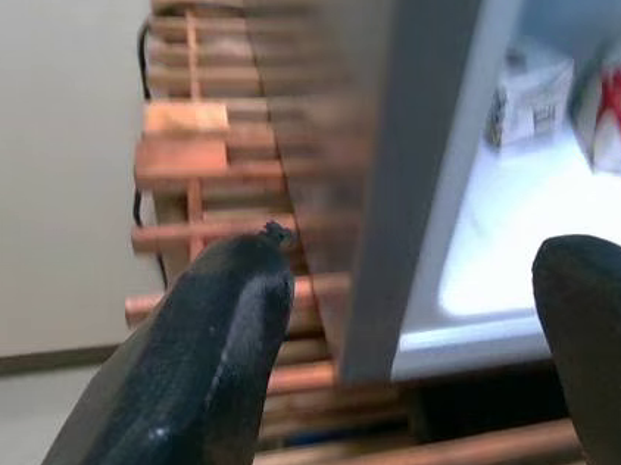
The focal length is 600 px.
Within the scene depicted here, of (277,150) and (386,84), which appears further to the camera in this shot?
(277,150)

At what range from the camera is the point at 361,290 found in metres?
0.214

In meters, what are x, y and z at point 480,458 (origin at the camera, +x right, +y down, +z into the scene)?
(0.066, 0.088, 0.231)

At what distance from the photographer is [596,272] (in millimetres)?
78

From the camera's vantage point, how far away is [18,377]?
0.911 metres

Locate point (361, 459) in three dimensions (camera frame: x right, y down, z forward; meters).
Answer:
(0.020, 0.086, 0.229)

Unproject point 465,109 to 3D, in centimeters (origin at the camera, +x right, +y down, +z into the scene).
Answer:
(4.4, -3.5, 16.2)

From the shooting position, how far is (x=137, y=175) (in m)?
0.341

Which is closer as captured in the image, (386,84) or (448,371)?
(386,84)

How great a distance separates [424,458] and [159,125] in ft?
0.802

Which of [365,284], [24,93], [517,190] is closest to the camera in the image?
[365,284]

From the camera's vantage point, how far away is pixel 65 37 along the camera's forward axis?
0.549 meters

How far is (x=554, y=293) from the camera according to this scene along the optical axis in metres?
0.092

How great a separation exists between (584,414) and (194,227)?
0.822 ft

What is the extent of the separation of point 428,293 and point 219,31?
34.2 centimetres

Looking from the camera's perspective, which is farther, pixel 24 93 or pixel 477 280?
pixel 24 93

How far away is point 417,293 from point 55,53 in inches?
18.63

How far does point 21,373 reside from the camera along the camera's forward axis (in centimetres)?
91.6

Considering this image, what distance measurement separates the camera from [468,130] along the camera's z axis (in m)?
0.168

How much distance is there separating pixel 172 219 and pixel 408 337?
0.559ft

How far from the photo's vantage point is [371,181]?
0.591ft

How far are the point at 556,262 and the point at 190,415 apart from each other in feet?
0.197

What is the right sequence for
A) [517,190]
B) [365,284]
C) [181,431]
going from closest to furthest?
[181,431], [365,284], [517,190]
